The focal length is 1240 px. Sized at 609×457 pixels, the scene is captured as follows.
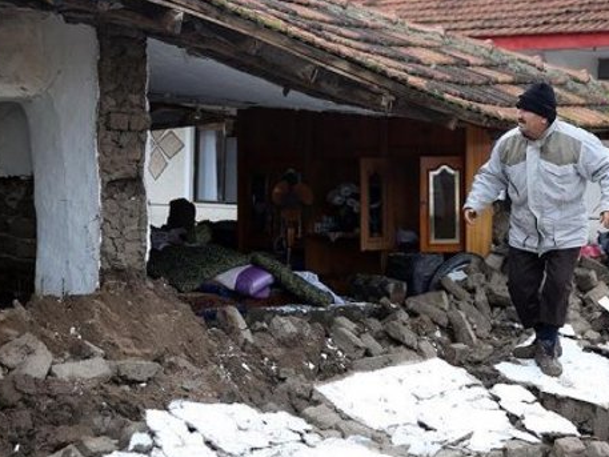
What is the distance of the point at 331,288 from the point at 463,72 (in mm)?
2119

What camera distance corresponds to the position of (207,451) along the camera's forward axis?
587cm

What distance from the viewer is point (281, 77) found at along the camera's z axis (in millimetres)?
8583

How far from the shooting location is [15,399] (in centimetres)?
583

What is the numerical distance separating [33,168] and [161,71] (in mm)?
1528

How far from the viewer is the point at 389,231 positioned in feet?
34.0

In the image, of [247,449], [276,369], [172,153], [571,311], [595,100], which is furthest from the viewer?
[172,153]

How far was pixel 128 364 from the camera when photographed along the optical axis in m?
6.46

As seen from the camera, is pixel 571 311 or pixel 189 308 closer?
pixel 189 308

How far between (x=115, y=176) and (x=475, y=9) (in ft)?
30.8

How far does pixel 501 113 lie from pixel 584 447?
294 cm

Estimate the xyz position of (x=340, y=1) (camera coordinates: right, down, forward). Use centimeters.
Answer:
(33, -209, 1146)

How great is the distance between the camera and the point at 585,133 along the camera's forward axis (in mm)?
7846

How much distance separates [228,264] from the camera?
369 inches

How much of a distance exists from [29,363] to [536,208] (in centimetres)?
333

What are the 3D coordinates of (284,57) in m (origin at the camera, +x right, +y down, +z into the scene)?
(-0.12, -1.07, 7.77)

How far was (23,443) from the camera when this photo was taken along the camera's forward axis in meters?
5.61

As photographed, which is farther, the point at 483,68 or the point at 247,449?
the point at 483,68

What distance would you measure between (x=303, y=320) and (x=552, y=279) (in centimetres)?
164

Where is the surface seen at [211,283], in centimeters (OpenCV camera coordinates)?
(-69, 41, 926)

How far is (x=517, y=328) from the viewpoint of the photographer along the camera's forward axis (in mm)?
8981

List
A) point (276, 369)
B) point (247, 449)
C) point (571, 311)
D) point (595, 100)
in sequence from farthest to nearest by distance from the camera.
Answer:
1. point (595, 100)
2. point (571, 311)
3. point (276, 369)
4. point (247, 449)

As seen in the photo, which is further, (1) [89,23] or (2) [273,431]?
(1) [89,23]
